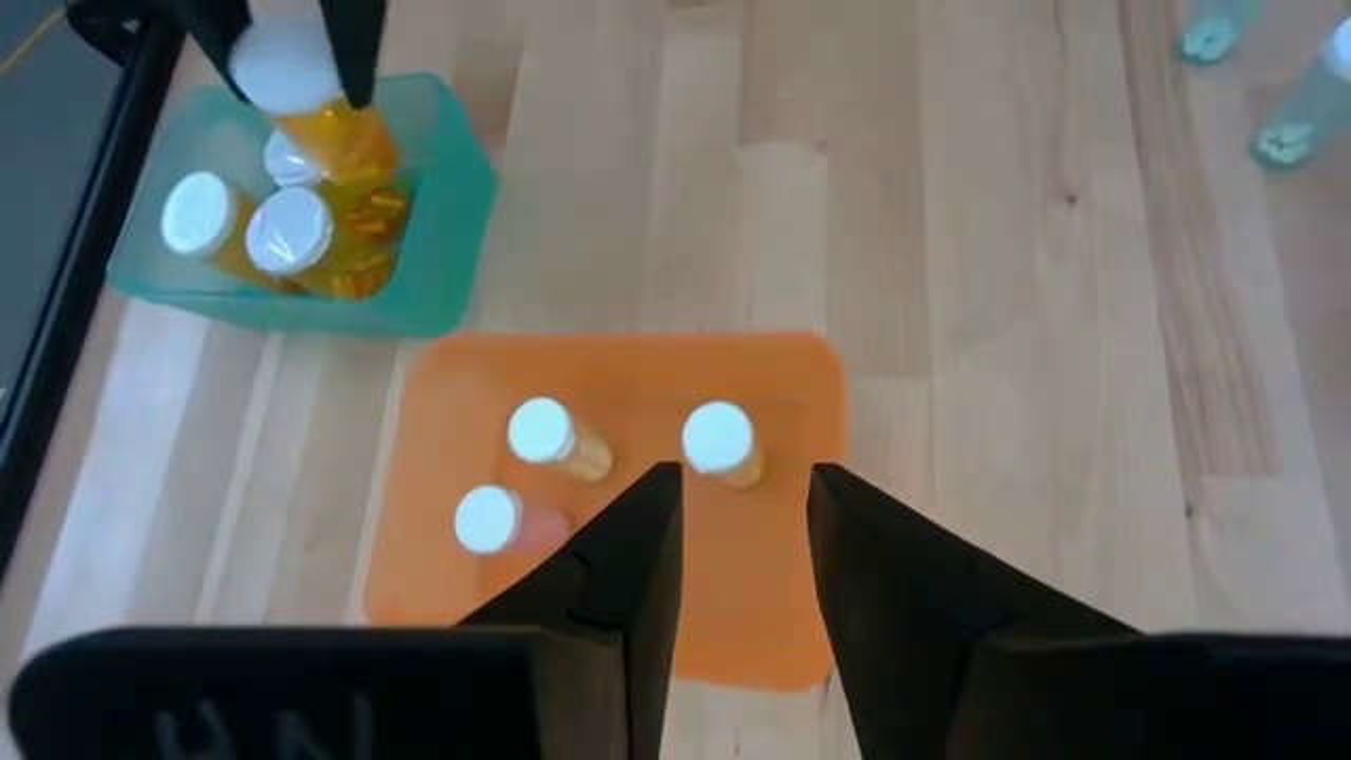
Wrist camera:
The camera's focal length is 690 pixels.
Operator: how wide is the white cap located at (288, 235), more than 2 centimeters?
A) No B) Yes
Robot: B) Yes
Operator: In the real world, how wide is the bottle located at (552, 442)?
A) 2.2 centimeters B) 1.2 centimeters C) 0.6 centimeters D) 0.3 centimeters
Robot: A) 2.2 centimeters
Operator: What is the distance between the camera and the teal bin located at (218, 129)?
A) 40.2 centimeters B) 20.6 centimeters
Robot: A) 40.2 centimeters
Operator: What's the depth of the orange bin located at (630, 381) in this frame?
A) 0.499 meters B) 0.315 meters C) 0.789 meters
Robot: B) 0.315 meters
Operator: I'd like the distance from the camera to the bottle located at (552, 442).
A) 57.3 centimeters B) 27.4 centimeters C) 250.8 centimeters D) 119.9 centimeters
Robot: B) 27.4 centimeters
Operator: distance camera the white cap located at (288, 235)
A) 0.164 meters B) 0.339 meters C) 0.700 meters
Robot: B) 0.339 meters
